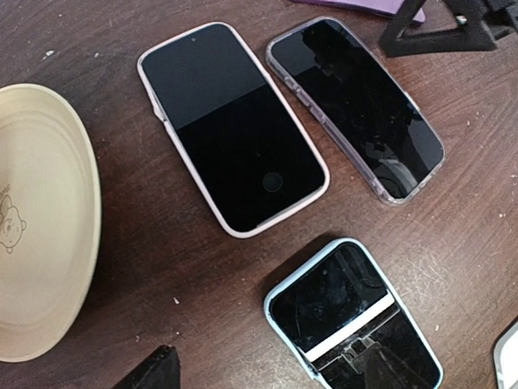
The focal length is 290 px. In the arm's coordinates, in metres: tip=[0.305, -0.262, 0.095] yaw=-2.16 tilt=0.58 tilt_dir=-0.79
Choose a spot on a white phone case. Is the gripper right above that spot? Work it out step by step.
White phone case: at (156, 107)
Going straight down, the gripper lands at: (256, 317)
Offset right in the picture ~ -0.069 m
Offset up in the picture ~ 0.133 m
Picture right, in the arm's axes = (cos(yaw), sin(yaw)) = (cos(-2.16), sin(-2.16)) = (-0.556, -0.831)
Picture up, in the arm's axes = (-sin(yaw), cos(yaw)) = (0.831, -0.556)
Move = offset right * picture right + offset up * picture up = -0.069 * (-0.556, -0.831) + 0.133 * (0.831, -0.556) = (0.149, -0.017) m
Target = tip + move = (0.305, -0.262) + (0.149, -0.017) = (0.454, -0.279) m
Length of the move = sqrt(0.149**2 + (-0.017)**2) = 0.150 m
Lined up (within 0.02 m)? 0.150 >= 0.02, so no
